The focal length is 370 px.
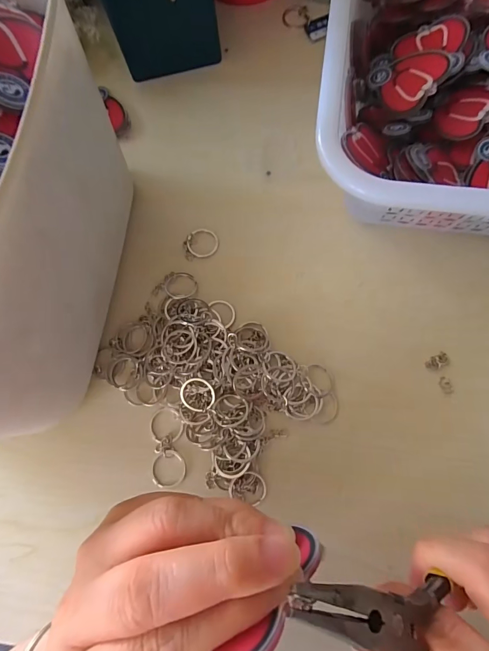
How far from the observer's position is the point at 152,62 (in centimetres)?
31.8

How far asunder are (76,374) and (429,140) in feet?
1.019

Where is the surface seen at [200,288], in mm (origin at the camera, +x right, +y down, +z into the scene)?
(-34, -28, 283)

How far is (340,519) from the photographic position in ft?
0.788

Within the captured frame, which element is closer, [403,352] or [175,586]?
[175,586]

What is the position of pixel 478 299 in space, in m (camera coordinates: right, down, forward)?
(0.170, -0.019, 0.266)

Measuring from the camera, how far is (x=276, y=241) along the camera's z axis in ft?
0.963

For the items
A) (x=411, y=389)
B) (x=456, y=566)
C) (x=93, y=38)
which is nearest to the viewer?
(x=456, y=566)

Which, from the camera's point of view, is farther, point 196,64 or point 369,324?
point 196,64

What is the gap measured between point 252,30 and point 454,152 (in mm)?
222

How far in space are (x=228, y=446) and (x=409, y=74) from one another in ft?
0.983

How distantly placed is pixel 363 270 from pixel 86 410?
0.227 m

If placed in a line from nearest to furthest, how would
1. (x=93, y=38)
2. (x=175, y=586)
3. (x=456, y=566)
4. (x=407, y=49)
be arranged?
1. (x=175, y=586)
2. (x=456, y=566)
3. (x=407, y=49)
4. (x=93, y=38)

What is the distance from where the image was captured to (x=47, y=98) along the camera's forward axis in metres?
0.158

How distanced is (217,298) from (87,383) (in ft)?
0.366

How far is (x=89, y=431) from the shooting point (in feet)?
0.857

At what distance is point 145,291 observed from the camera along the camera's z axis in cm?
28.5

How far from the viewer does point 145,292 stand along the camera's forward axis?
28.5cm

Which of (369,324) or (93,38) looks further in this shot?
(93,38)

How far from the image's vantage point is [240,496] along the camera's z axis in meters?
0.243

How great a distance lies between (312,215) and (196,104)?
0.155 metres

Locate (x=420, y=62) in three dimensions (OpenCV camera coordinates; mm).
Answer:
(130, -195, 271)

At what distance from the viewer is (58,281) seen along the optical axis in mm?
186
